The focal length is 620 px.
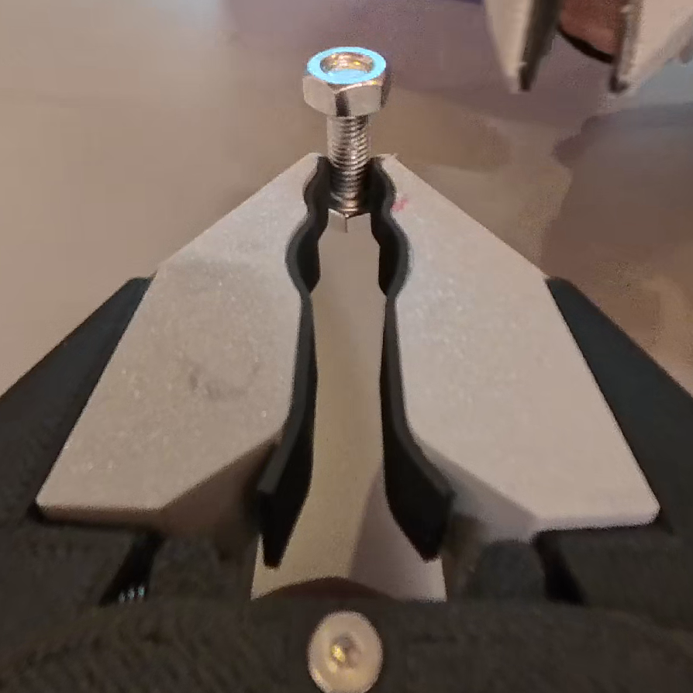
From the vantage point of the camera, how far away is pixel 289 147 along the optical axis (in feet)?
0.88

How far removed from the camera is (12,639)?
6.1 cm

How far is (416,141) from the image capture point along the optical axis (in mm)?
269

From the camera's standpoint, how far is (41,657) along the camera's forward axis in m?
0.06

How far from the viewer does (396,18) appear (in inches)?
12.66

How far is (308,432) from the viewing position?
8.2 centimetres

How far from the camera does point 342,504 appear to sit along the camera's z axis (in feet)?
0.63

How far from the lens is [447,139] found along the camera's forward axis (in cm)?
27.0
